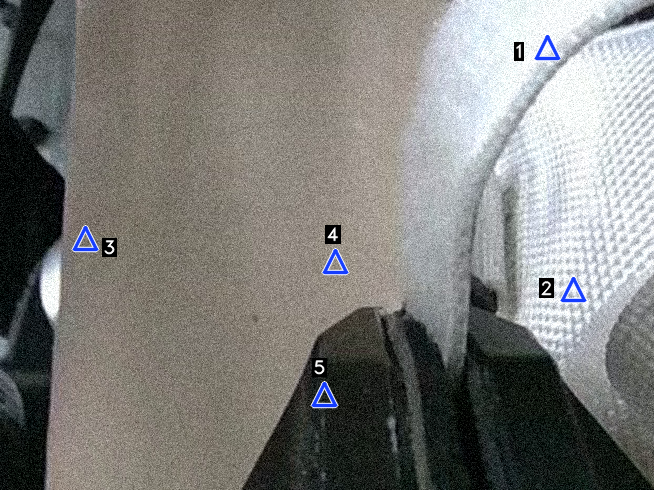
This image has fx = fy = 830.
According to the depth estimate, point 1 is 64 mm from the camera.
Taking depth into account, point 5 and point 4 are 145 mm apart.
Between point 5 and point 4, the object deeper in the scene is point 4.
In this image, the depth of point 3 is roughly 261 mm.
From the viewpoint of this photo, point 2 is 112 mm away.
